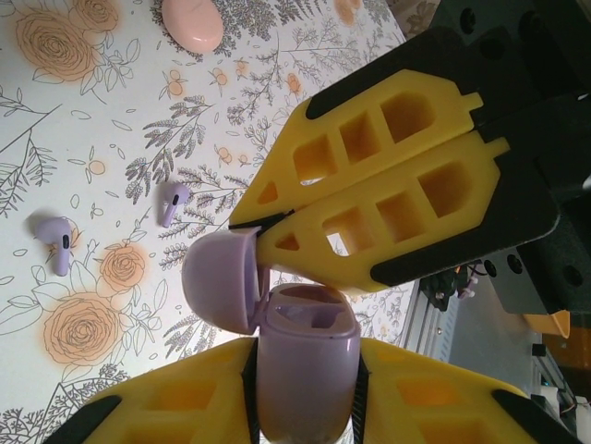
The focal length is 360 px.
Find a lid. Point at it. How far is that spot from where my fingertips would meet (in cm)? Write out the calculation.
Where the fingertips would meet: at (305, 354), depth ≈ 9.4 cm
Lid: at (224, 284), depth ≈ 7.3 cm
Ahead = object depth - fingertip depth = 7.3 - 9.4 = -2.1 cm
Right of the fingertips ≈ -1.7 cm
Down from the fingertips ≈ -2.2 cm
Straight-line distance = √(ahead² + right² + down²) = √((-2.1)² + (-1.7)² + (-2.2)²) = 3.5 cm
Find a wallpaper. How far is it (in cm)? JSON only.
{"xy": [114, 113], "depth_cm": 23.9}
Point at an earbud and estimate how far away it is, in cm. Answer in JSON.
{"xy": [54, 231], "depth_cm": 19.5}
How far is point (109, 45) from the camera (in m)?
0.24
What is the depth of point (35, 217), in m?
0.20
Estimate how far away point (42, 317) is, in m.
0.19
